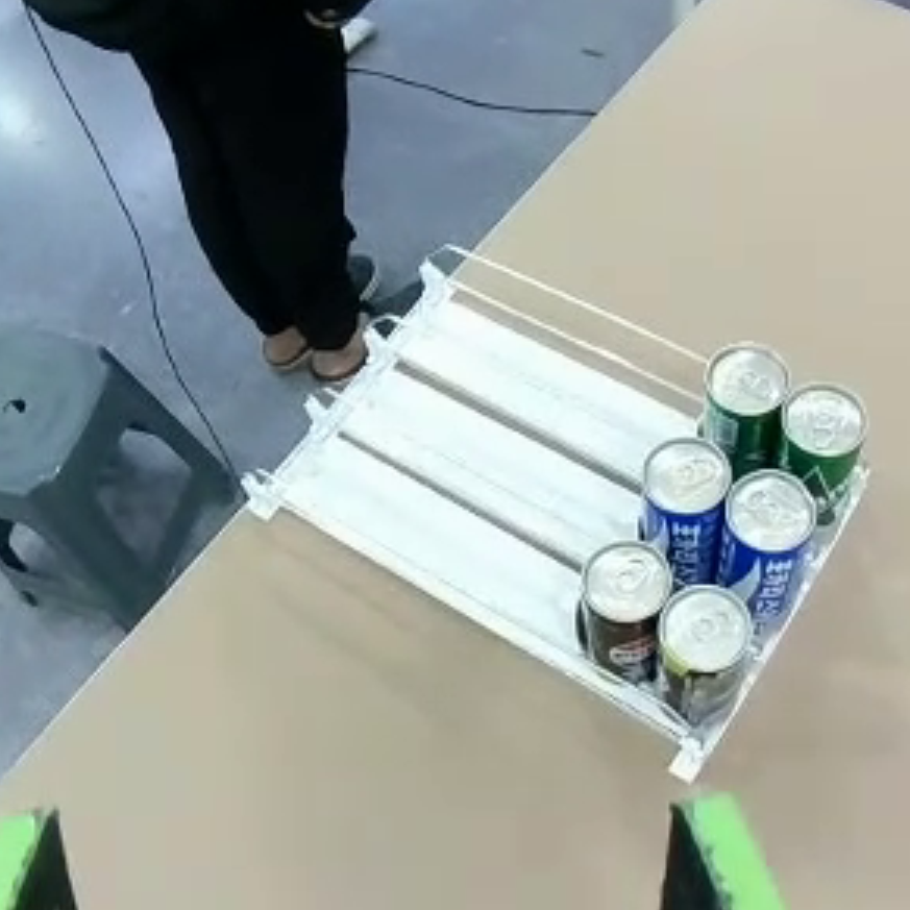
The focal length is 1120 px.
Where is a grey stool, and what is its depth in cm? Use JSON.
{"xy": [67, 451], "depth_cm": 150.4}
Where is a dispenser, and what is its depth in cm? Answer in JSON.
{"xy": [445, 420], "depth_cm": 84.1}
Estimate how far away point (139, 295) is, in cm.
221.2
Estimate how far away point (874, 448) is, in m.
0.761
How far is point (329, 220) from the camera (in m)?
1.629
